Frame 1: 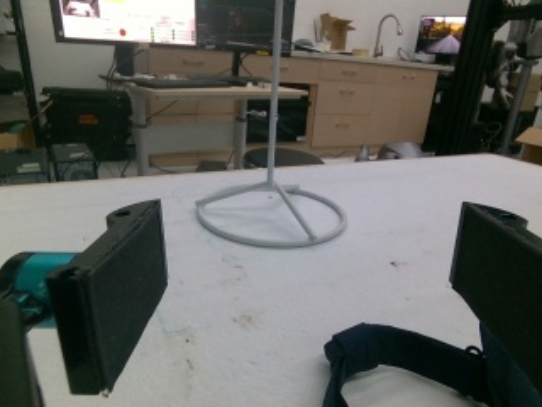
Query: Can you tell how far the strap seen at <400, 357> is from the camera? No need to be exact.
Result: Roughly 18 cm.
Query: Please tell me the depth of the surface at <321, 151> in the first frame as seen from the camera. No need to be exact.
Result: Roughly 321 cm.
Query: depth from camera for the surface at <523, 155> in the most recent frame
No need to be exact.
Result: Roughly 207 cm.
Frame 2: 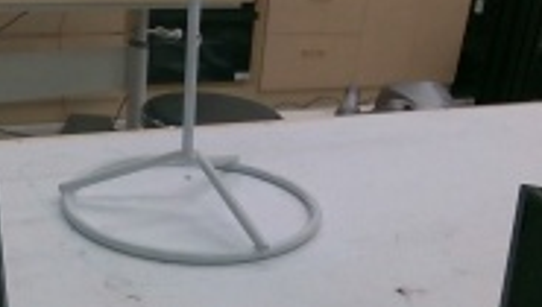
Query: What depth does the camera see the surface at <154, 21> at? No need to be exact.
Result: Roughly 282 cm.
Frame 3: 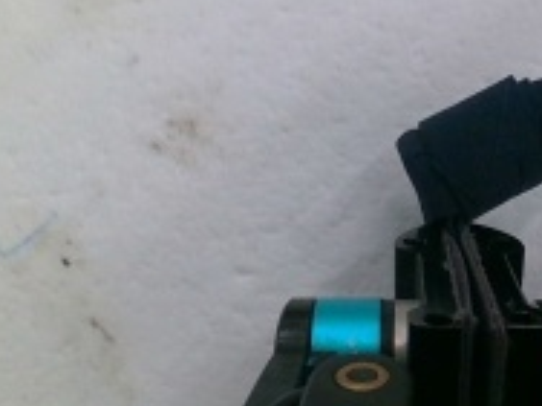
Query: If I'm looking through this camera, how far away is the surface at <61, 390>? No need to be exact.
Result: Roughly 13 cm.
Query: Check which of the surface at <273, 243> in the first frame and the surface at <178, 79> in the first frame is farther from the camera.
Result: The surface at <178, 79> in the first frame.
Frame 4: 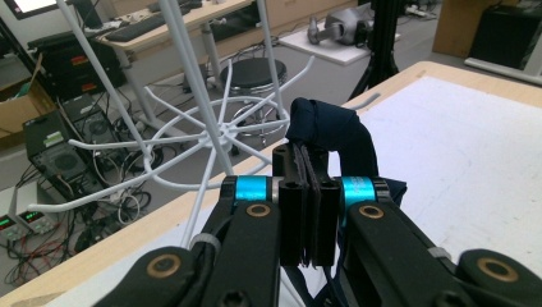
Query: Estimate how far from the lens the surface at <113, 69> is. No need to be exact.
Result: Roughly 234 cm.
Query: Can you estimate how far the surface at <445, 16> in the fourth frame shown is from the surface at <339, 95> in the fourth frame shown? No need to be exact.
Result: Roughly 97 cm.
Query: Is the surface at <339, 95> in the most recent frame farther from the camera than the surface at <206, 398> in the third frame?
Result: Yes.
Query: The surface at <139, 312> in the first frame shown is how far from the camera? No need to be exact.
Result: Roughly 8 cm.
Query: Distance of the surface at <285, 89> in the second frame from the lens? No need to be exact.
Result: Roughly 327 cm.
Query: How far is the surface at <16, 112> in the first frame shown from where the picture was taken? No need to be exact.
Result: Roughly 255 cm.
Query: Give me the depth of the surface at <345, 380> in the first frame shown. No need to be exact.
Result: Roughly 16 cm.
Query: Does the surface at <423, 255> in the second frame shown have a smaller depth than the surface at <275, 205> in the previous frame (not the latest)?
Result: No.
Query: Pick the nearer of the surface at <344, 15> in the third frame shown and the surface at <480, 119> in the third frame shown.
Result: The surface at <480, 119> in the third frame shown.
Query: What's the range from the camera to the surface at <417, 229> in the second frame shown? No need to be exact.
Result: Roughly 35 cm.
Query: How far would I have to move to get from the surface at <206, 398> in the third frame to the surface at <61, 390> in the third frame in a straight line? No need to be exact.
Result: Roughly 3 cm.
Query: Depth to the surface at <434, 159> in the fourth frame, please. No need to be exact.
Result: Roughly 42 cm.
